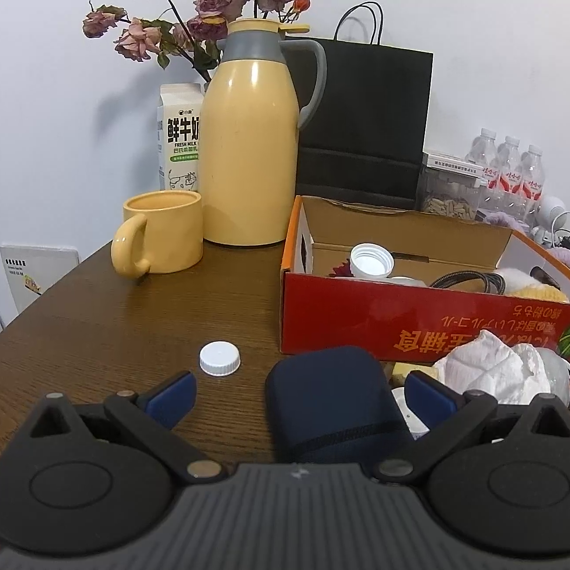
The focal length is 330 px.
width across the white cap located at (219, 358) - 3.0 cm
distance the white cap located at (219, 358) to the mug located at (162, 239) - 17.1 cm
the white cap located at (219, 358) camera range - 22.3 cm
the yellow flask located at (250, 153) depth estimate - 36.8 cm
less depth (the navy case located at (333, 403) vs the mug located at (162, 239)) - The navy case
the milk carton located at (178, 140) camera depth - 44.4 cm
